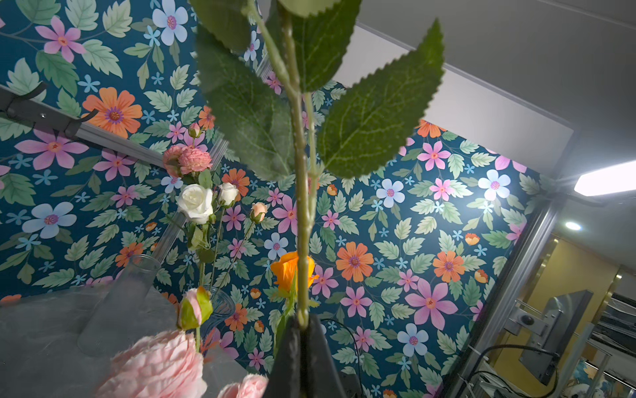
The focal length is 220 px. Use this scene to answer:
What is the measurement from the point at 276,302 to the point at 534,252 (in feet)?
2.551

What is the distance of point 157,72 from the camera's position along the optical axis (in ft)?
1.794

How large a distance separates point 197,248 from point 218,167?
0.534 metres

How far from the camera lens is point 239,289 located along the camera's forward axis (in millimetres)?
793

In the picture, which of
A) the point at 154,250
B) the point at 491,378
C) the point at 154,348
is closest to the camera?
the point at 154,348

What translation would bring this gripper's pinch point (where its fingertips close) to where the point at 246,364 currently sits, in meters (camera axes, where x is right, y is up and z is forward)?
(-0.198, -0.467, 0.660)

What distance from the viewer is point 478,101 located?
2.668 ft

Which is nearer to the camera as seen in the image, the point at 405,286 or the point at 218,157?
the point at 405,286

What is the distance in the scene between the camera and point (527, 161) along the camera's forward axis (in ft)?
2.507

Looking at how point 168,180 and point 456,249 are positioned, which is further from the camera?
point 168,180

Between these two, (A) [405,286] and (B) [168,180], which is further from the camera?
(B) [168,180]

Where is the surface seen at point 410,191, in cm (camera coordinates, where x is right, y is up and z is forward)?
(33.9, 3.0, 71.8)

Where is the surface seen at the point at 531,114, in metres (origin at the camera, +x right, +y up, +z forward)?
(0.796, 0.288, 0.781)

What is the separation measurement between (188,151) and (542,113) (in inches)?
44.89

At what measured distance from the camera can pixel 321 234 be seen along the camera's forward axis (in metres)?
0.760

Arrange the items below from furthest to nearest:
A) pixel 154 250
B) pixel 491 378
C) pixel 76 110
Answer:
pixel 154 250 > pixel 491 378 > pixel 76 110

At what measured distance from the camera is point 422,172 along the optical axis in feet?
2.353

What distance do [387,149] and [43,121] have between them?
1.955ft

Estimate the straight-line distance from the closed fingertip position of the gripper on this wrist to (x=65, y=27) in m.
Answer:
0.611

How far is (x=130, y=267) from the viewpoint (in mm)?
500

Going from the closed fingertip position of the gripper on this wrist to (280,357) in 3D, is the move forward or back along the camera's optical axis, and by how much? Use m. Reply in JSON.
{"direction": "back", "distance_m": 0.029}

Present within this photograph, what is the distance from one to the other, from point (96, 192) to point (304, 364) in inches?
28.71

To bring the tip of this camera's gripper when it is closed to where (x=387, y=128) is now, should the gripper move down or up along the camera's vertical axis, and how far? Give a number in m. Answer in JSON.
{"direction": "up", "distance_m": 0.074}

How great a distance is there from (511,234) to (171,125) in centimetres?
104.4

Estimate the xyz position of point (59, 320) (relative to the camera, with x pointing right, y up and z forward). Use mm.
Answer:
(-565, -256, 508)

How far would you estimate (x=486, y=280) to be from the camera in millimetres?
651

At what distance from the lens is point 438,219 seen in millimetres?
693
